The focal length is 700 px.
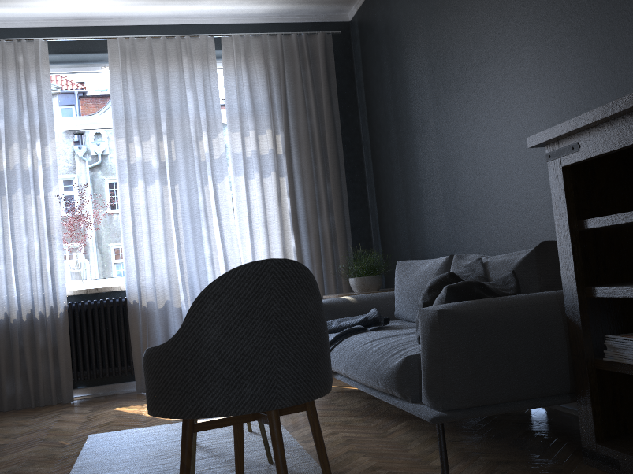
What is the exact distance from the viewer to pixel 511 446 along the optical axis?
109 inches

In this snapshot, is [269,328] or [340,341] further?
[340,341]

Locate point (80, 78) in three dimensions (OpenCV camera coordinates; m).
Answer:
(-1.96, -1.32, 5.78)

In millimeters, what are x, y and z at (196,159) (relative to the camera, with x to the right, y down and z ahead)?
(-950, -616, 5533)

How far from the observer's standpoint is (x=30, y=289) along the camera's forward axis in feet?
17.1

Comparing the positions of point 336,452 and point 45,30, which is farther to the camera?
point 45,30

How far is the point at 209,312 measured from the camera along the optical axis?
6.81 feet

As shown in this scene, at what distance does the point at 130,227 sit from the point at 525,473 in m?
3.79

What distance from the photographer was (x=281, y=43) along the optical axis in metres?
5.73

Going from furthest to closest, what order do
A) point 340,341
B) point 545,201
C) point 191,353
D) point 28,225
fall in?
point 28,225 → point 340,341 → point 545,201 → point 191,353

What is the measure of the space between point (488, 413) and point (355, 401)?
1.68m

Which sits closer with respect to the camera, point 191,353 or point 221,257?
point 191,353

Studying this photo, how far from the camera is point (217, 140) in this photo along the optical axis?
18.2 feet

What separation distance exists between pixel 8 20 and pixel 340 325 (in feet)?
12.0

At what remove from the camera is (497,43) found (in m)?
3.64

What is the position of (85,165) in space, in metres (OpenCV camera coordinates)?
(-1.90, -0.59, 5.73)

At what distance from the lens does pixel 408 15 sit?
4.79 metres

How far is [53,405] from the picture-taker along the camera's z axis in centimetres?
512

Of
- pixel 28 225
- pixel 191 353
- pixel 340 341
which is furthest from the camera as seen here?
pixel 28 225

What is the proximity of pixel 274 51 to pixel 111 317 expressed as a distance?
252 cm

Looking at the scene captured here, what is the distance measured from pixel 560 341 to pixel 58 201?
4.04 metres

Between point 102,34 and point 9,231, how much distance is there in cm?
175

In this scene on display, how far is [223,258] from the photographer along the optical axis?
5.51 m
